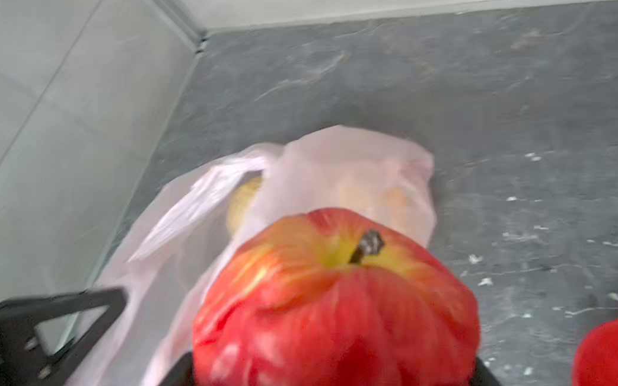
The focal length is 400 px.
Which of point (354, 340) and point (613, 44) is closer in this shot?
point (354, 340)

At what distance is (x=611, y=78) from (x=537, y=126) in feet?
0.310

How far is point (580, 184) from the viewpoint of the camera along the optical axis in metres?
0.402

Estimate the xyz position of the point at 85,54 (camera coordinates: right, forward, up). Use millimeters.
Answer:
(-398, 719, 237)

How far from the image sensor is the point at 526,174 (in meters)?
0.431

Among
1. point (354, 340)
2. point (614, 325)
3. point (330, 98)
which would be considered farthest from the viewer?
point (330, 98)

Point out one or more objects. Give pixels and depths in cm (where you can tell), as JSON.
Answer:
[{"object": "bag", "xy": [344, 164]}, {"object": "small red fruit", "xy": [335, 324], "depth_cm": 7.1}]

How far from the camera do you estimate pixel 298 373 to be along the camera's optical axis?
68 millimetres

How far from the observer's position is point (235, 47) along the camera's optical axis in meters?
0.775

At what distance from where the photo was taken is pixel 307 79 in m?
0.647

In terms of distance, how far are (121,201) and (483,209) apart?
681 millimetres

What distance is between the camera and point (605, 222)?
38.1cm

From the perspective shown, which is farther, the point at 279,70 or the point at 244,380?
the point at 279,70

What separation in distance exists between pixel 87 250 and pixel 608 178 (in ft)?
2.703

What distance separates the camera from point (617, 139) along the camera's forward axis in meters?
0.398

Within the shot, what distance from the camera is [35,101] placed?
2.199ft

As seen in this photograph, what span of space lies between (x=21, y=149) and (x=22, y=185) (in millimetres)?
55

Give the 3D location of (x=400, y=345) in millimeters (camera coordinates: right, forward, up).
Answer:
(16, 72, -25)
